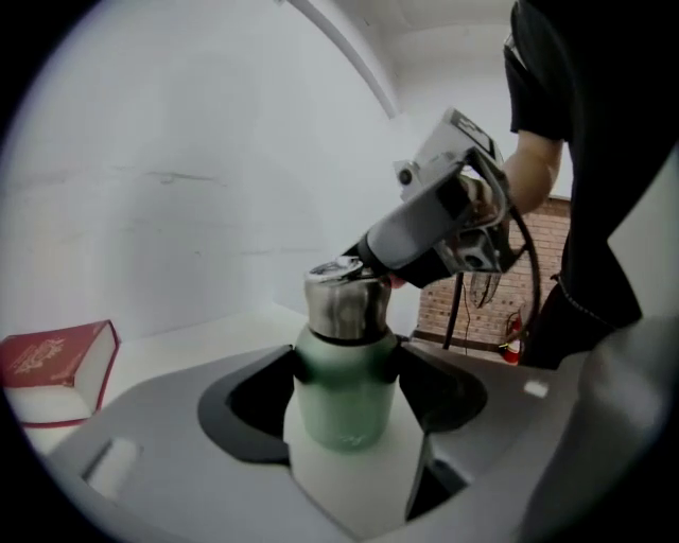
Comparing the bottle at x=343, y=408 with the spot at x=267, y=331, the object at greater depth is the spot at x=267, y=331.
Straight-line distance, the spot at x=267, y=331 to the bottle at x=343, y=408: 0.233 m.
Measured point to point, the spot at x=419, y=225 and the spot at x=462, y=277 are 0.732 m apart.
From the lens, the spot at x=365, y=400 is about 0.093 m away.
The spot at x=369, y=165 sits 0.722 m from the camera.
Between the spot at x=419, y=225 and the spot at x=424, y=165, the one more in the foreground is the spot at x=419, y=225.
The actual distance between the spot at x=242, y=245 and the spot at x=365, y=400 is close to 0.356 m.
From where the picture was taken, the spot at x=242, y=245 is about 0.318 m away.
